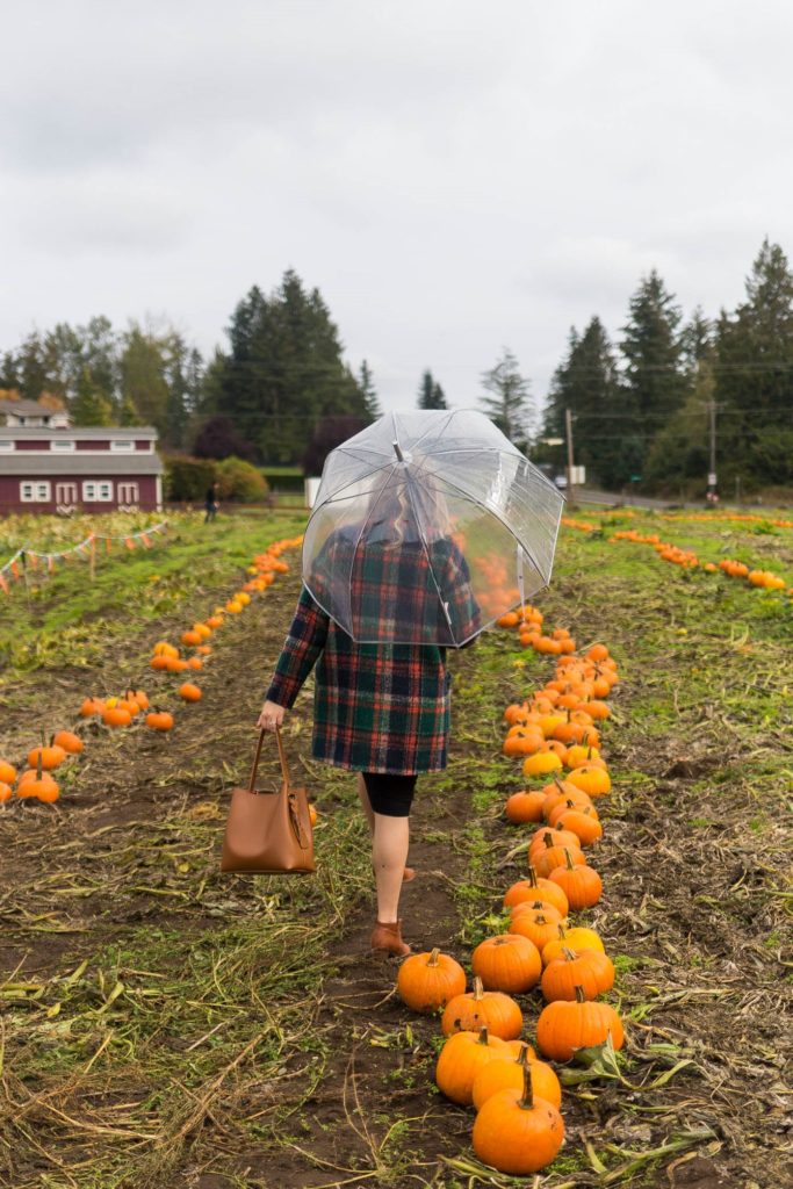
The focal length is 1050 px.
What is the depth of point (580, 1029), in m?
3.25
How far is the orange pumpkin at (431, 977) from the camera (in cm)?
363.5
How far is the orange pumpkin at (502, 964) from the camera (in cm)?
368.9
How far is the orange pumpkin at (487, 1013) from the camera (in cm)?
335.7
